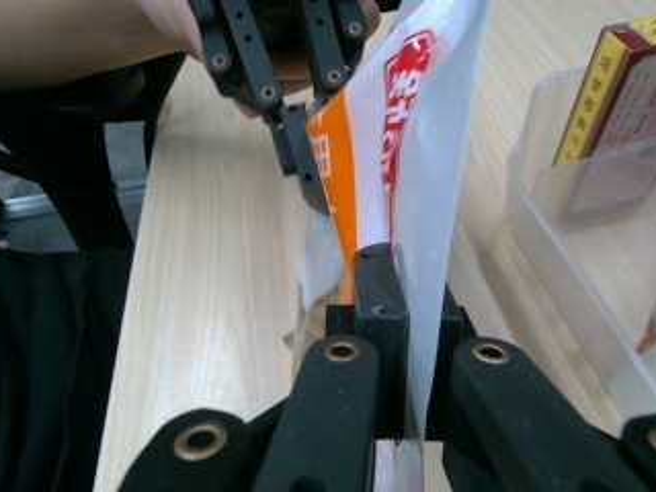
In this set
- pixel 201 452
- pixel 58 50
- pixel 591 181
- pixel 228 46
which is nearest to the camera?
pixel 201 452

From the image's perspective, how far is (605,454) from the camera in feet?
0.159

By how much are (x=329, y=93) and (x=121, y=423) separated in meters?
0.207

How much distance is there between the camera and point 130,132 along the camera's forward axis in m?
1.536

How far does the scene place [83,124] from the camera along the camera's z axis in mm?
371

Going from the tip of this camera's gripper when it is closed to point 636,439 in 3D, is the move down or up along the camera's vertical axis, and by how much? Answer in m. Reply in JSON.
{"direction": "down", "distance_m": 0.017}

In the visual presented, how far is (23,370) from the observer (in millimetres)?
308

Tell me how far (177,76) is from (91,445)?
34.8 centimetres

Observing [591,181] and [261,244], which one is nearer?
[591,181]

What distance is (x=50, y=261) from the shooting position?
1.304 ft

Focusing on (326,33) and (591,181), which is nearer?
(326,33)

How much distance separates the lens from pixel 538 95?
0.801ft

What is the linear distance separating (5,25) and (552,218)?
0.390 meters

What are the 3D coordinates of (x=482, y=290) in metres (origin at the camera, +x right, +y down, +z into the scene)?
(0.094, 0.027, 0.267)

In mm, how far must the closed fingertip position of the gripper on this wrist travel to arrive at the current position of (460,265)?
183

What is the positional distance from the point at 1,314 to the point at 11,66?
0.601 feet

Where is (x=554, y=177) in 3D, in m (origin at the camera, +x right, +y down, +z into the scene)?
(0.126, -0.038, 0.243)

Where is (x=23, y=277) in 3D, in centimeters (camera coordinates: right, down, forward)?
(-24.1, 2.5, 36.1)

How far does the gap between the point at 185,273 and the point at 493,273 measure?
0.202m

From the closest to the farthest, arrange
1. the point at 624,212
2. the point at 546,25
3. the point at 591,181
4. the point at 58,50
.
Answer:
the point at 591,181
the point at 624,212
the point at 58,50
the point at 546,25

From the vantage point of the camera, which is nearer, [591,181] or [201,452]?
[201,452]

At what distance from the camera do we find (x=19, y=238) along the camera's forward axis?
1.282m

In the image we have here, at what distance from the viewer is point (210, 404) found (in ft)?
0.811

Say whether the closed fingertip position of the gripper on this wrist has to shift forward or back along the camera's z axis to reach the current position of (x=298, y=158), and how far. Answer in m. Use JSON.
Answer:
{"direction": "forward", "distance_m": 0.055}

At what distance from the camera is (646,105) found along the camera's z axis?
0.215 meters

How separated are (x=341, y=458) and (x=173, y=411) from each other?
0.742 feet

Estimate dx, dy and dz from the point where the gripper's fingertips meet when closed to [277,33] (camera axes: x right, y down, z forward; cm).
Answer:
(-3.5, -9.9, 8.3)
